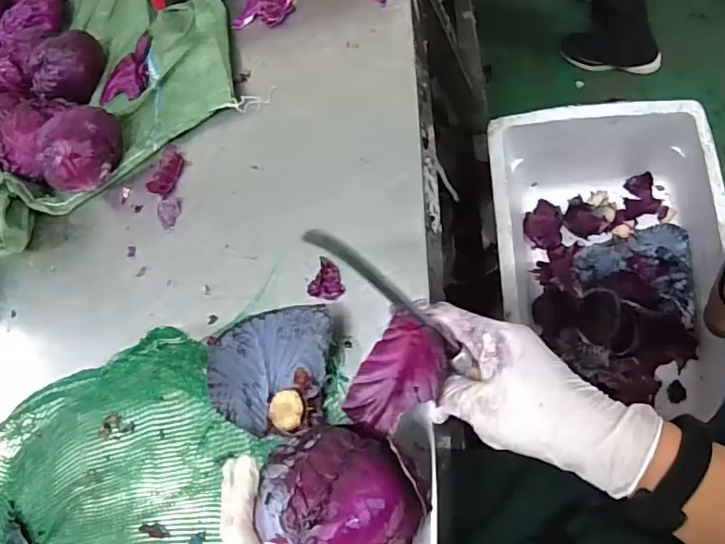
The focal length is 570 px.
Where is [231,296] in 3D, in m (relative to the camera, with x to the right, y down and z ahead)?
(-0.115, 0.020, 0.491)

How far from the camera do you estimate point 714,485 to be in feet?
0.83

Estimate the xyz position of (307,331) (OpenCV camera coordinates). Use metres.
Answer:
(-0.042, 0.045, 0.436)

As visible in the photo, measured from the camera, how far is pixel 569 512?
0.44 metres

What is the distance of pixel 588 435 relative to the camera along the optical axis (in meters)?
0.27

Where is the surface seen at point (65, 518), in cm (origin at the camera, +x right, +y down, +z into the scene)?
(-32.4, 25.4, 51.0)

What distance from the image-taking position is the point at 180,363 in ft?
1.51

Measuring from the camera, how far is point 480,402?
30.2cm

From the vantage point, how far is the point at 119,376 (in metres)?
0.46

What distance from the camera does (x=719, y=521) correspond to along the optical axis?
24.9 centimetres

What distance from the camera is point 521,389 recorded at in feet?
0.96

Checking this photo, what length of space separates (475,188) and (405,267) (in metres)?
0.70

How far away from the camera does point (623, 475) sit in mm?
266
